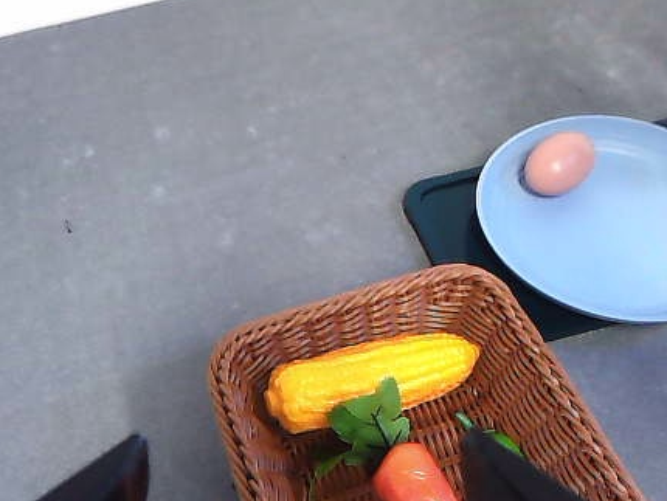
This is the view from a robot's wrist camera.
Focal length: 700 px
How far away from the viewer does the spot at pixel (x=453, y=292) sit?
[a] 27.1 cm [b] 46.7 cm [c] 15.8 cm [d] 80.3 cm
b
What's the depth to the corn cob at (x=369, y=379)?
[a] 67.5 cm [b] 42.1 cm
b
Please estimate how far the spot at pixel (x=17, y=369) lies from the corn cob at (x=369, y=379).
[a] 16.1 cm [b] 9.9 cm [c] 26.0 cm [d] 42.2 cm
c
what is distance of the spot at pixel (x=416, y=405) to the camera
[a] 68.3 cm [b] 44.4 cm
b
